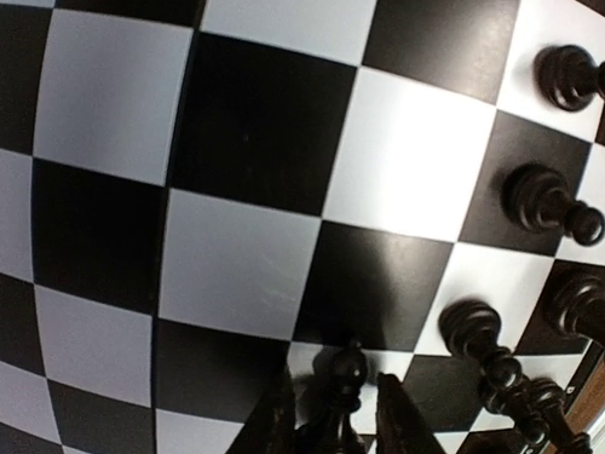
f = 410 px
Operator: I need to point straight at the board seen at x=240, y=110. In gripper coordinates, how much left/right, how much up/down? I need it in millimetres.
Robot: 19mm left and 67mm up
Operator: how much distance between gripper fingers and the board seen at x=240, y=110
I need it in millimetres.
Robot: 71mm
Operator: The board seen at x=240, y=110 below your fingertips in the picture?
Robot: no
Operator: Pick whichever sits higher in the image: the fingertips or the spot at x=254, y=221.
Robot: the spot at x=254, y=221
